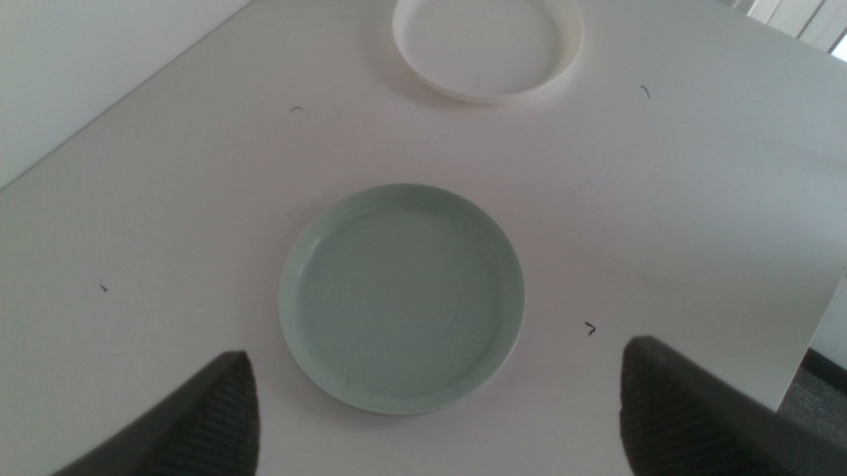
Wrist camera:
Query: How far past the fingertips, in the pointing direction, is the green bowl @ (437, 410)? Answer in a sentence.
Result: The fingertips would draw level with the green bowl @ (437, 410) after a forward move of 25.9 cm.
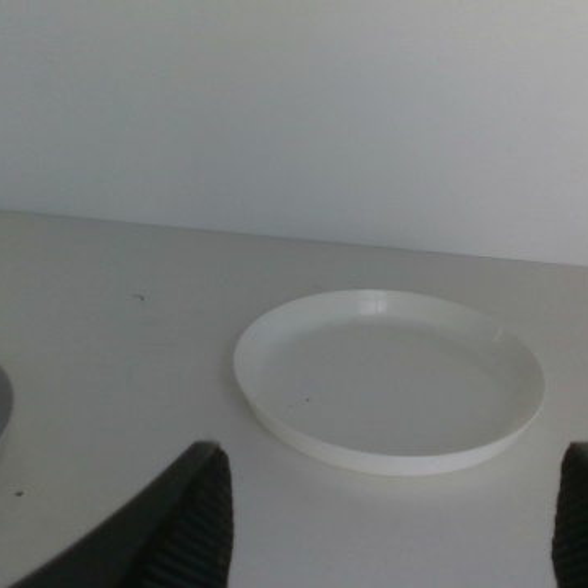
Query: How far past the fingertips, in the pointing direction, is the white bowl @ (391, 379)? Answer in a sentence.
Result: The fingertips would draw level with the white bowl @ (391, 379) after a forward move of 31.2 cm.
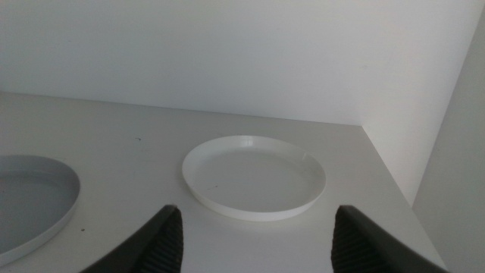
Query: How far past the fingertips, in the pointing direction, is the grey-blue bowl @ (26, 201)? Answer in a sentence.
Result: The fingertips would draw level with the grey-blue bowl @ (26, 201) after a forward move of 22.5 cm.
